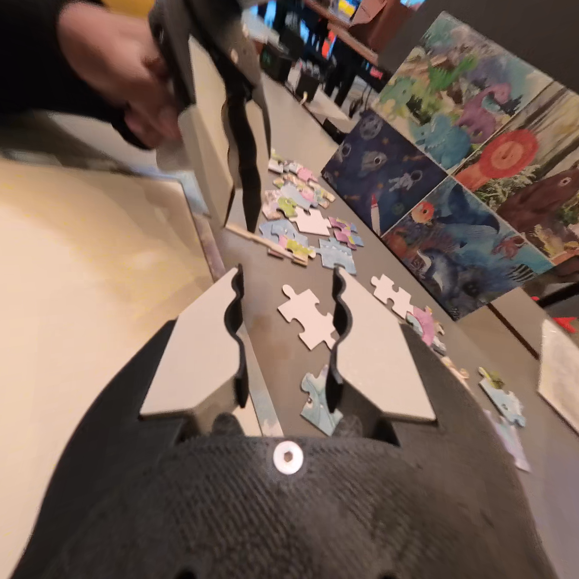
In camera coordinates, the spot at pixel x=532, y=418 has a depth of 27 cm.
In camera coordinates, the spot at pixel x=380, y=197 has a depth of 35 cm.
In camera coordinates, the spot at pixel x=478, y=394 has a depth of 26 cm.
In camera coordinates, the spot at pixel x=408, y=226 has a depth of 34 cm.
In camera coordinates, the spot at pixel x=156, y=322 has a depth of 17 cm.
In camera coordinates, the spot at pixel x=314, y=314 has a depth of 23 cm.
